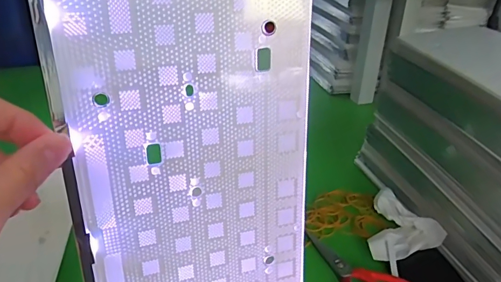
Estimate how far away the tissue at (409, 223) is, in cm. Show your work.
Opposite edges: (368, 238), (445, 238)
True size ~ 10.7 cm
Size in pixels = 445 - 368 = 77 px
Focal length ~ 410 px
Depth = focal length * true size / size in pixels = 410 * 10.7 / 77 = 57.0 cm
